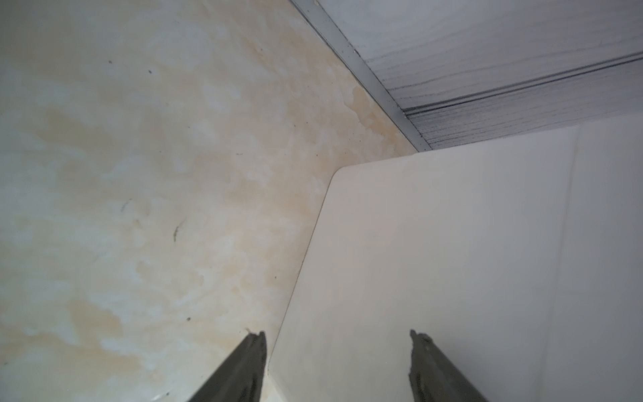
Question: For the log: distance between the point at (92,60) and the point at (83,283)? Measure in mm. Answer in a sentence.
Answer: A straight line from the point at (92,60) to the point at (83,283) would be 107mm long.

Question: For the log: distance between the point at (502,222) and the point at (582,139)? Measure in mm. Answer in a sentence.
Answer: A straight line from the point at (502,222) to the point at (582,139) would be 44mm long.

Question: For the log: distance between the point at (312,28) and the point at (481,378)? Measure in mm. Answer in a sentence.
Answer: A straight line from the point at (312,28) to the point at (481,378) would be 243mm long.

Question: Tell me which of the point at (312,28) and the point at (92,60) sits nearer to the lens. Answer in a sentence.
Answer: Looking at the point at (312,28) and the point at (92,60), what sits nearer the lens is the point at (92,60).

